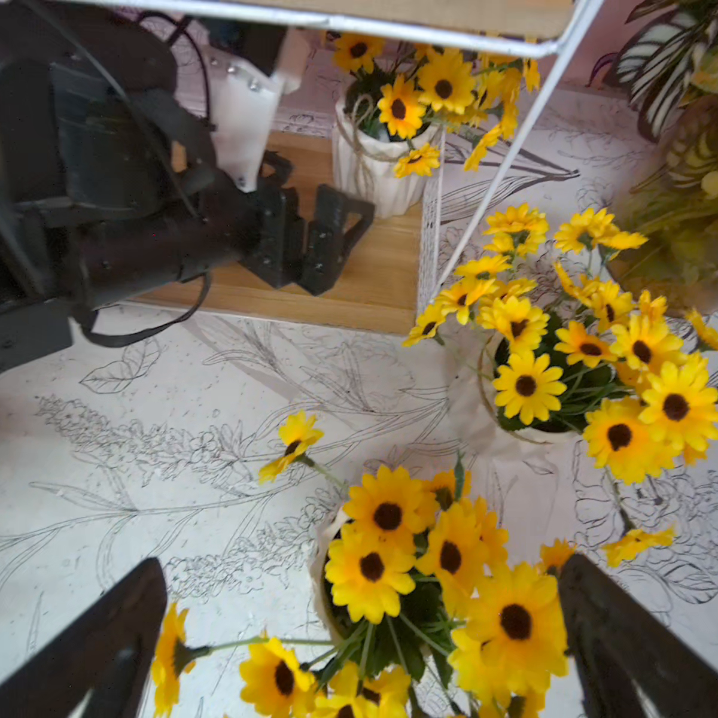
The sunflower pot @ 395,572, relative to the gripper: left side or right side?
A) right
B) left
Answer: A
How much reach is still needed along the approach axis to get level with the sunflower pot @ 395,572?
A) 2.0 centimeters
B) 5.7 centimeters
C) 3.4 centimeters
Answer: B
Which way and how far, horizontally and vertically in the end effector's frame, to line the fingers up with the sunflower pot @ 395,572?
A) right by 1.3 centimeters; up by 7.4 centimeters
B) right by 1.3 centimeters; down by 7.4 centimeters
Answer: B
